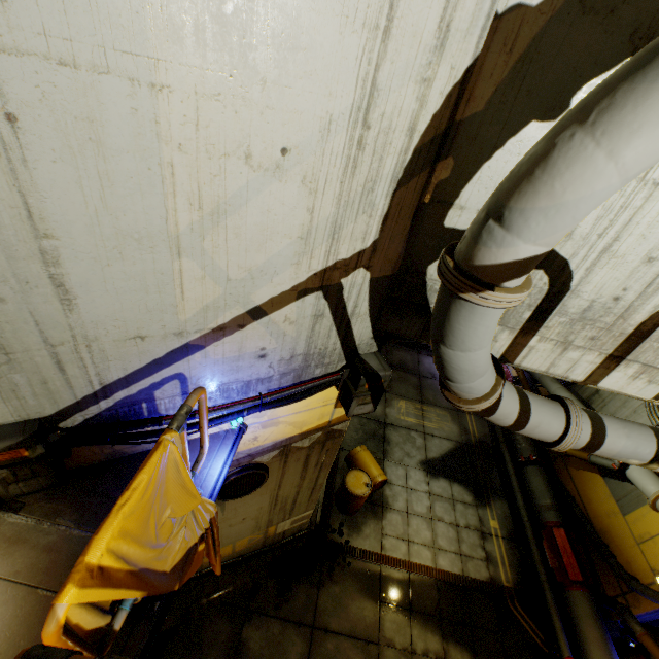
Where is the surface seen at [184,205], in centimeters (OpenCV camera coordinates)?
(-95, -82, 217)

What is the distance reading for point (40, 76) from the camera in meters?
1.54

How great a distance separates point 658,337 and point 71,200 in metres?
5.24

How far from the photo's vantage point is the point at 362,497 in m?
8.60

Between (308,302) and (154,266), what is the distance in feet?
4.46

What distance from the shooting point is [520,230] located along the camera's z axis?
1917 millimetres

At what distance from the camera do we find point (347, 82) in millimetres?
2121

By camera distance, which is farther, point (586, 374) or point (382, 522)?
point (382, 522)

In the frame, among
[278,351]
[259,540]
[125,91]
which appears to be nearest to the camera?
[125,91]

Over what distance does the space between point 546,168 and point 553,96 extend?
4.01 ft

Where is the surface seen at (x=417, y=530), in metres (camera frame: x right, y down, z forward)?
(2.49, 5.69, 9.32)

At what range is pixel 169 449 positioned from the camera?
230 cm

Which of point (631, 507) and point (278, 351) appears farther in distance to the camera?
point (631, 507)

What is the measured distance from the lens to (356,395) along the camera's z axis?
159 inches

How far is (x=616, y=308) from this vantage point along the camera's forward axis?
334cm

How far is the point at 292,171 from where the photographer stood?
7.65ft

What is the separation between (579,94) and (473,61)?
0.82 metres

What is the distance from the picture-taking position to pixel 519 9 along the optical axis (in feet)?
7.26

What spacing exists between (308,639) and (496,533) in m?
6.03

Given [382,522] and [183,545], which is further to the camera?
[382,522]

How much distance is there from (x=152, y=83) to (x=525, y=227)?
2.18m

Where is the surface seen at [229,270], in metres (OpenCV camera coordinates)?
(-0.80, -0.47, 2.61)

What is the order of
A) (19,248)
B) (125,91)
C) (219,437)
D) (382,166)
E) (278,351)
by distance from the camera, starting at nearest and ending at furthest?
(125,91), (19,248), (382,166), (278,351), (219,437)
